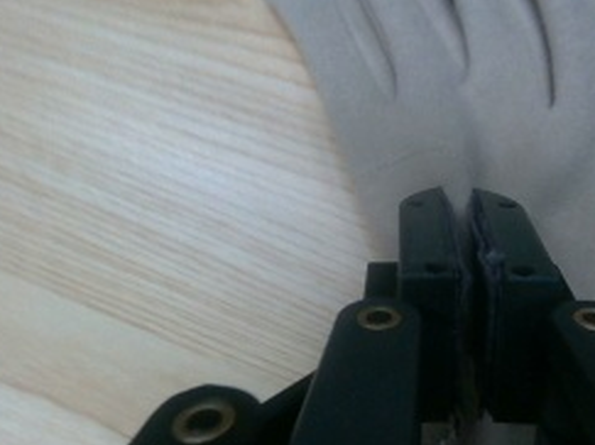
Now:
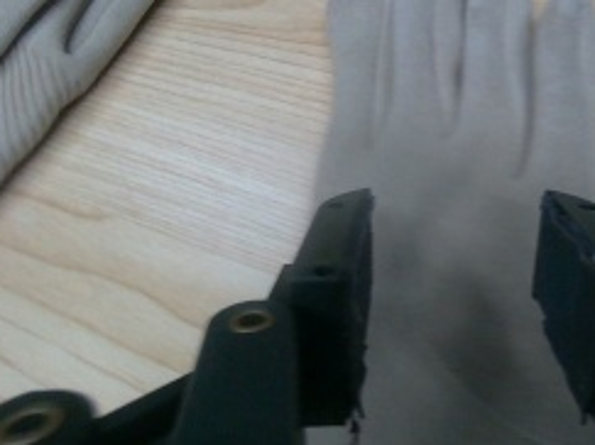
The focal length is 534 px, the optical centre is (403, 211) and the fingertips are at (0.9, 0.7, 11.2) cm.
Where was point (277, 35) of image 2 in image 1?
[143, 5]
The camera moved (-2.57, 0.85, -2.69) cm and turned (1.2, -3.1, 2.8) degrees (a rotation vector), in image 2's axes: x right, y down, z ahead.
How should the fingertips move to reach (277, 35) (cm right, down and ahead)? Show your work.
Match in image 1: (143, 5)
Lens distortion: small
Corrected for the turn = (143, 5) rotated by (-1.2, 3.1, -2.8) degrees = (171, 34)
Disparity in x = 171 - 277 = -106 px
Pixels from centre = 171 - 403 = -232 px
Depth = (focal length * move right - pixels from centre * move ahead) / disparity = (534 * (-2.57) - (-232) * (-2.69)) / (-106) = (-1372.38 - 624.08) / (-106) = -1996.46 / (-106) = 18.8 cm
Right of the camera = (x - centre x) * depth / focal length = (277 - 403) * 18.8 / 534 = -4.4 cm
Down from the camera = (y - centre y) * depth / focal length = (35 - 211) * 18.8 / 534 = -6.2 cm
From the fingertips = (right, down, depth) - fingertips = (-4.4, -6.2, 18.8) - (0.9, 0.7, 11.2) = (-5.3, -6.9, 7.6) cm
Between the fingers? no
